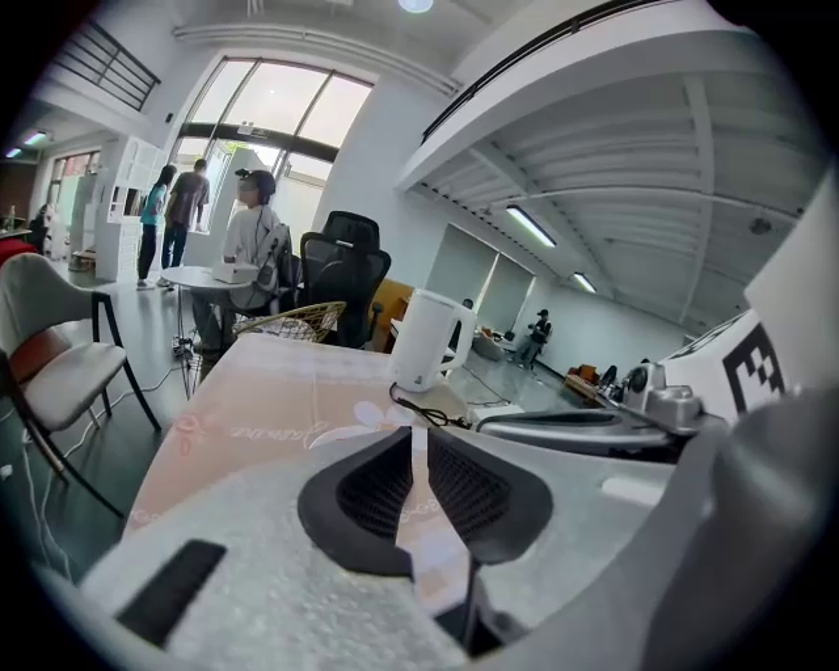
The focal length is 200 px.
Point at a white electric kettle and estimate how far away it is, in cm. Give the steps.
Location: (426, 338)
Edge pixels: (398, 334), (467, 357)
Size in pixels = sqrt((467 - 398)^2 + (357 - 334)^2) = 73 px
Actual size: about 18.6 cm
Distance = focal length * actual size / size in pixels = 200 * 18.6 / 73 = 51.0 cm
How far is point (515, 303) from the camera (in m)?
5.221
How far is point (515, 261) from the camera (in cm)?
479.1
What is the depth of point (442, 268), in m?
4.158
